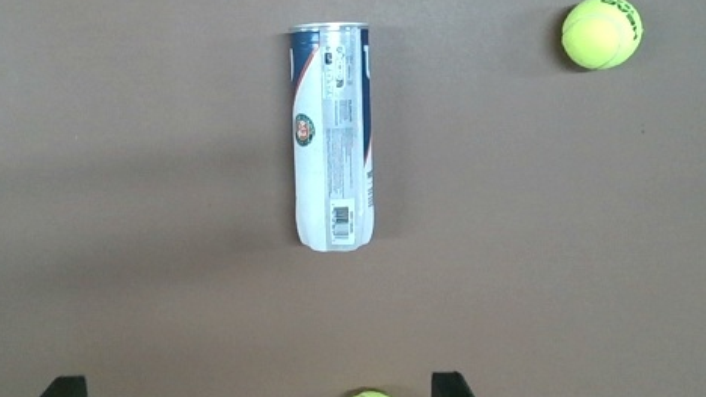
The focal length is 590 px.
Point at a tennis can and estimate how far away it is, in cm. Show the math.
Position in the image: (335, 138)
Opposite edges: (328, 24), (336, 251)
Size in pixels = √((336 - 328)² + (251 - 24)²) = 227 px
True size ≈ 20.5 cm
Depth = focal length · true size / size in pixels = 590 · 20.5 / 227 = 53.3 cm
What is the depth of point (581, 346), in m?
0.626
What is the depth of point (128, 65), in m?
0.583
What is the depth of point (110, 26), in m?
0.576
